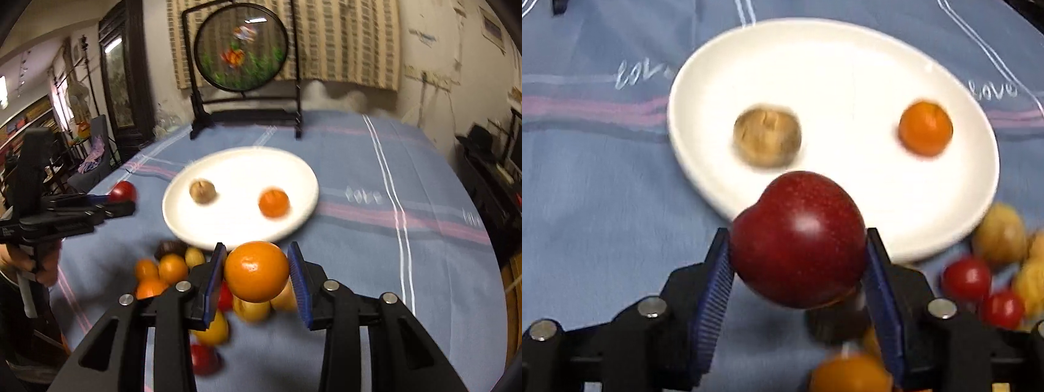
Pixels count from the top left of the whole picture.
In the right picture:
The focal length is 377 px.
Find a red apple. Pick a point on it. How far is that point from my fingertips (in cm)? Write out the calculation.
Where the fingertips would meet: pixel (794, 238), depth ≈ 13.1 cm
Red apple: pixel (799, 239), depth ≈ 9.9 cm
Forward = object depth − fingertip depth = 9.9 − 13.1 = -3.2 cm
Right of the fingertips ≈ 0.1 cm
Down from the fingertips ≈ -0.8 cm
Straight-line distance = √(forward² + right² + down²) = √((-3.2)² + 0.1² + (-0.8)²) = 3.3 cm
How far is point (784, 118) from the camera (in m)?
0.253
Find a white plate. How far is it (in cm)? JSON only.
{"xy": [833, 59], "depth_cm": 35.8}
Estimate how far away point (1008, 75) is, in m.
0.416
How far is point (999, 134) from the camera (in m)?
0.335
